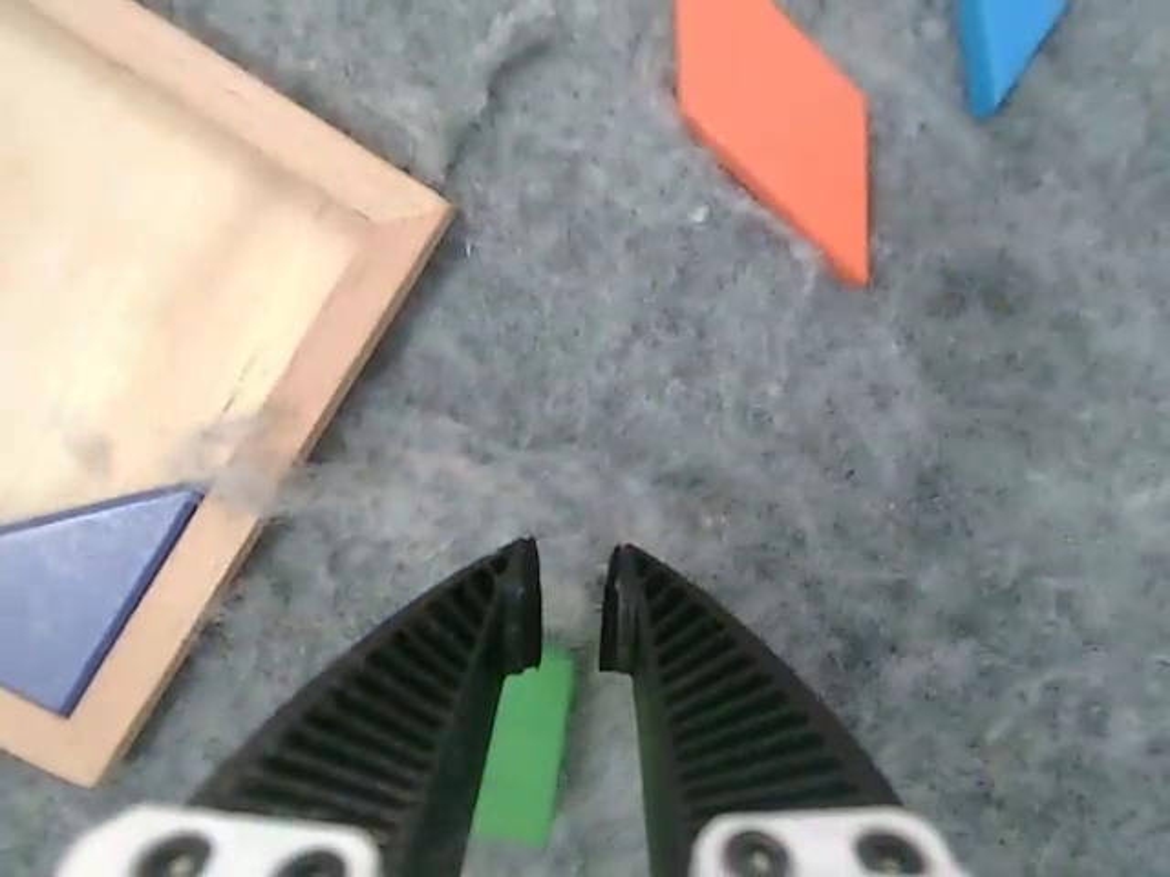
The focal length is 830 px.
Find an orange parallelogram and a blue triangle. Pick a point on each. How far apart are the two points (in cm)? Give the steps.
Orange parallelogram: at (772, 125), depth ≈ 15.5 cm
Blue triangle: at (1002, 42), depth ≈ 16.0 cm
Difference in the image plane ≈ 4.9 cm
Depth difference = 16.0 - 15.5 = 0.5 cm
Total distance = √(difference in the image plane² + depth difference²) = √(4.9² + 0.5²) = 4.9 cm
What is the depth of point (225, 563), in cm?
14.8
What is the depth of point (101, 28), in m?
0.15
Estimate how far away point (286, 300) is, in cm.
14.8
